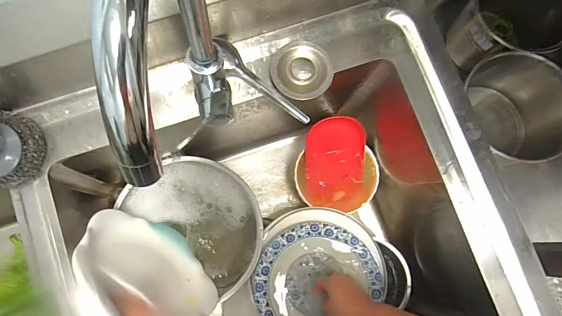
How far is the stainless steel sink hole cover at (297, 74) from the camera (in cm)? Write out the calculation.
Edges: (269, 70), (334, 71)
Real span ~ 8.8 cm
Apparent span = sqrt((334 - 269)**2 + (71 - 70)**2) = 65 px
Focal length ~ 330 px
Distance = focal length * real span / apparent span = 330 * 8.8 / 65 = 44.7 cm
